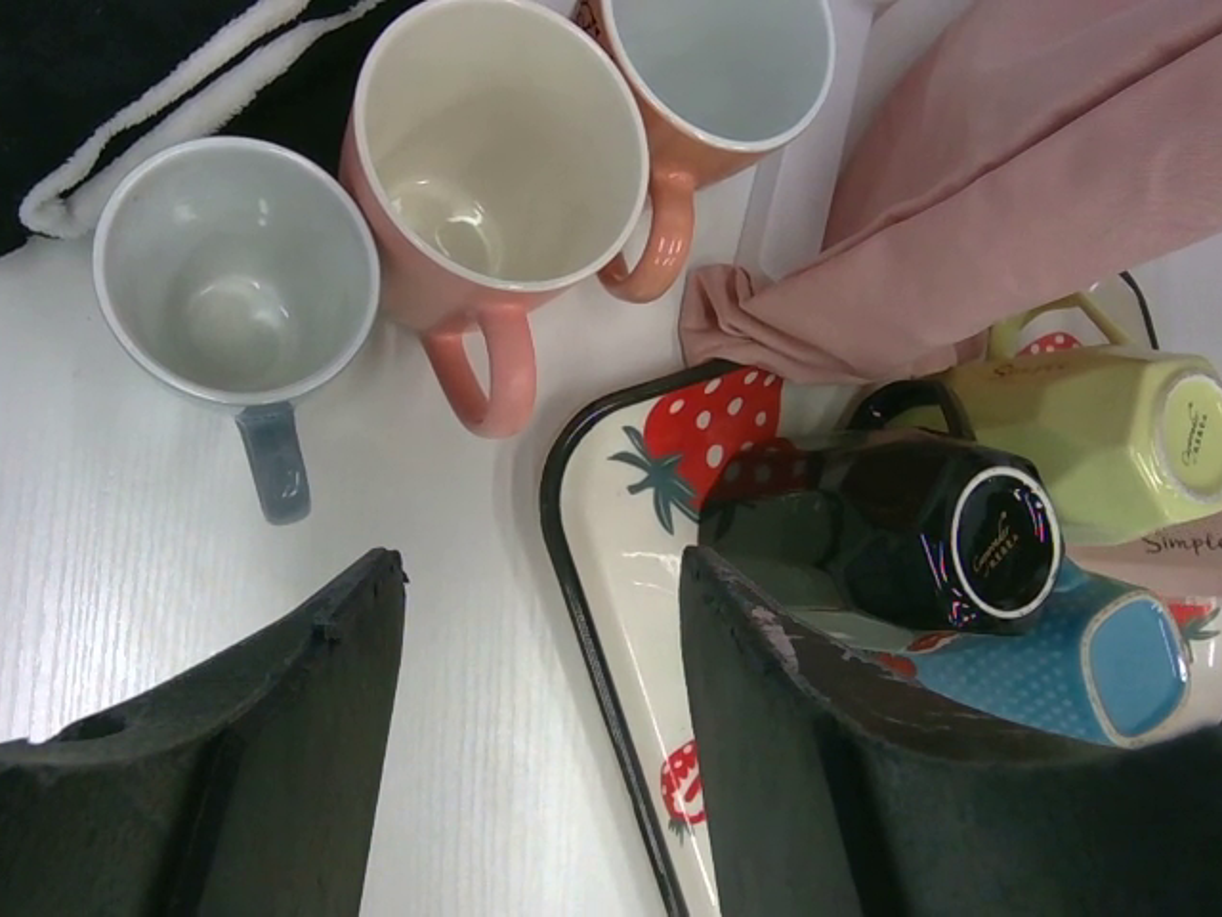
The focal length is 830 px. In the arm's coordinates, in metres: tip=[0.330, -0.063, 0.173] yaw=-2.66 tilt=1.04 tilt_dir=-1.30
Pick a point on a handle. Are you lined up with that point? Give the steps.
Handle: at (264, 421)
Spot straight below the gripper: (396, 562)
Error right in the image ≈ -0.047 m
Error up in the image ≈ 0.039 m
Image right, in the arm's axes = (cos(yaw), sin(yaw)) = (cos(-2.66), sin(-2.66)) = (-0.886, -0.463)
Image up, in the arm's axes = (-sin(yaw), cos(yaw)) = (0.463, -0.886)
Move = error right × image right + error up × image up = -0.047 × (-0.886, -0.463) + 0.039 × (0.463, -0.886) = (0.060, -0.013) m
Target = tip + move = (0.330, -0.063) + (0.060, -0.013) = (0.390, -0.076) m
Distance to move = √(0.060² + (-0.013)²) = 0.061 m
Lined up (within 0.02 m)? 0.061 ≥ 0.02, so no
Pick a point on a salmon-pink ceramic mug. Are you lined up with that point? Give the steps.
Salmon-pink ceramic mug: at (493, 163)
Spot straight below the gripper: (396, 562)
Error right in the image ≈ 0.025 m
Error up in the image ≈ 0.138 m
Image right, in the arm's axes = (cos(yaw), sin(yaw)) = (cos(-2.66), sin(-2.66)) = (-0.886, -0.463)
Image up, in the arm's axes = (-sin(yaw), cos(yaw)) = (0.463, -0.886)
Move = error right × image right + error up × image up = 0.025 × (-0.886, -0.463) + 0.138 × (0.463, -0.886) = (0.042, -0.134) m
Target = tip + move = (0.330, -0.063) + (0.042, -0.134) = (0.372, -0.197) m
Distance to move = √(0.042² + (-0.134)²) = 0.140 m
Lined up (within 0.02 m)? 0.140 ≥ 0.02, so no
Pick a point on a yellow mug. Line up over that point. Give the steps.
Yellow mug: at (1117, 411)
Spot straight below the gripper: (396, 562)
Error right in the image ≈ 0.232 m
Error up in the image ≈ 0.051 m
Image right, in the arm's axes = (cos(yaw), sin(yaw)) = (cos(-2.66), sin(-2.66)) = (-0.886, -0.463)
Image up, in the arm's axes = (-sin(yaw), cos(yaw)) = (0.463, -0.886)
Move = error right × image right + error up × image up = 0.232 × (-0.886, -0.463) + 0.051 × (0.463, -0.886) = (-0.182, -0.153) m
Target = tip + move = (0.330, -0.063) + (-0.182, -0.153) = (0.148, -0.216) m
Distance to move = √((-0.182)² + (-0.153)²) = 0.238 m
Lined up already (within 0.02 m)? 0.238 ≥ 0.02, so no
